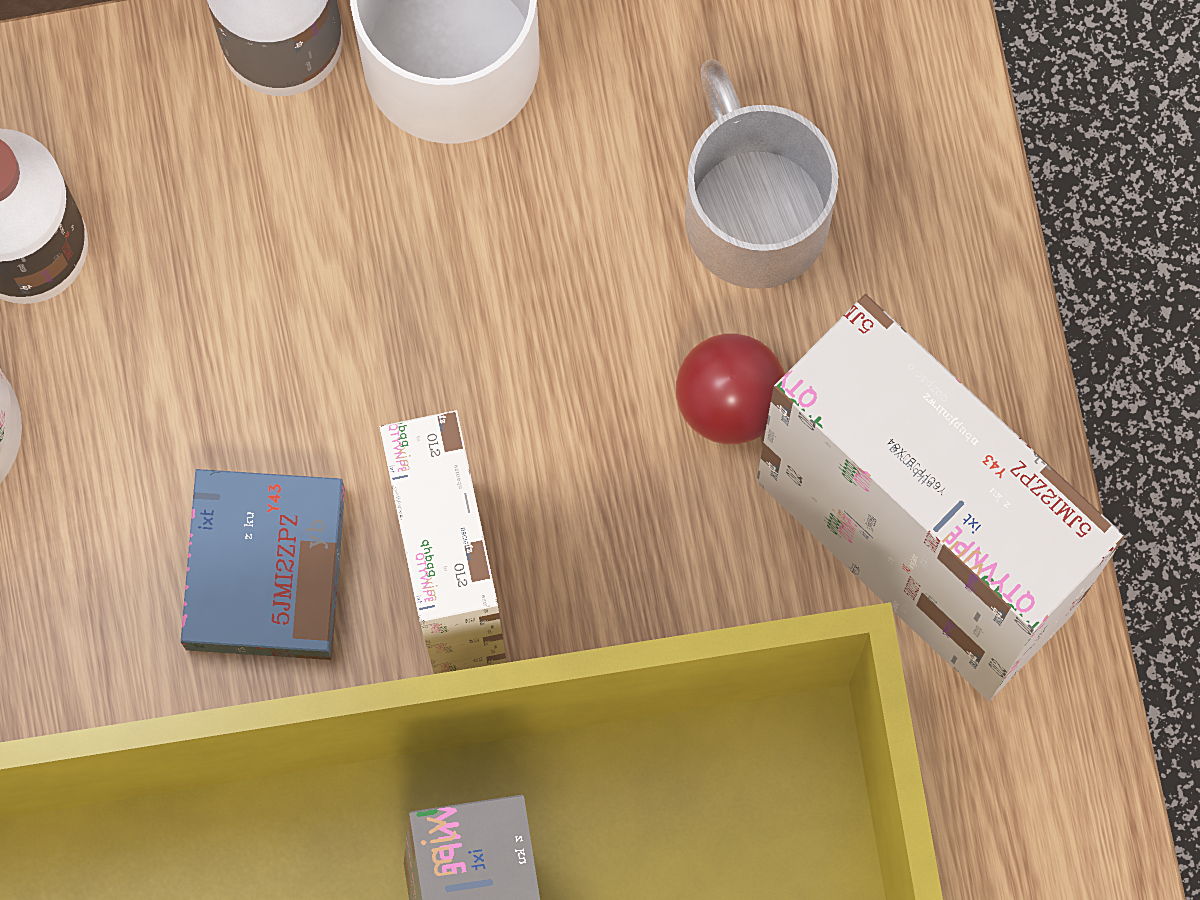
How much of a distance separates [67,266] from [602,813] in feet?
1.243

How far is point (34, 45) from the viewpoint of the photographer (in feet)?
7.180

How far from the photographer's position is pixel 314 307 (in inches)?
85.10

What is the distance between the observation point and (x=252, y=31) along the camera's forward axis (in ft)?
6.807

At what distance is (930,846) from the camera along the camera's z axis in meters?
1.938

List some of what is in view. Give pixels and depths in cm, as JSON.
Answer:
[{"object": "box", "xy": [444, 542], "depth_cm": 195.8}]

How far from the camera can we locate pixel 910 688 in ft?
6.966

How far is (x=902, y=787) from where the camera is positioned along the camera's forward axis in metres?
1.943

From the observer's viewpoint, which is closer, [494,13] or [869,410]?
[869,410]

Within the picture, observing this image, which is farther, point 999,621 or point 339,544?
point 339,544

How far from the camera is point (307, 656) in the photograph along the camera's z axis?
211.9cm

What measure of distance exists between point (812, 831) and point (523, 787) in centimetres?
14.3

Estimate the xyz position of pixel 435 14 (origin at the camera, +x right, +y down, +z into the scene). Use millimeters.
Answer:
(-84, -221, 2187)

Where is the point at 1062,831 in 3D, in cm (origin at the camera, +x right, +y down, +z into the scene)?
(22.7, 18.7, 210.9)

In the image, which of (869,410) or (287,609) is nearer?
(869,410)

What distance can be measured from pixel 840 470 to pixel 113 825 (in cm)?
41.8

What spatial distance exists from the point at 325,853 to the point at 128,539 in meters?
0.186

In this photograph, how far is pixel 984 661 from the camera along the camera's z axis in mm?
2046
